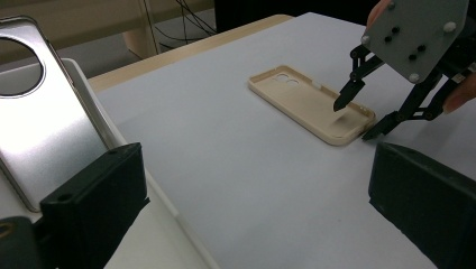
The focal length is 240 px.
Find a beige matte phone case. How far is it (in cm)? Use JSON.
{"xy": [303, 99], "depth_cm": 34.1}
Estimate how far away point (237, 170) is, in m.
0.250
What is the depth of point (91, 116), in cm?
23.7
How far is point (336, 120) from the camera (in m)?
0.306
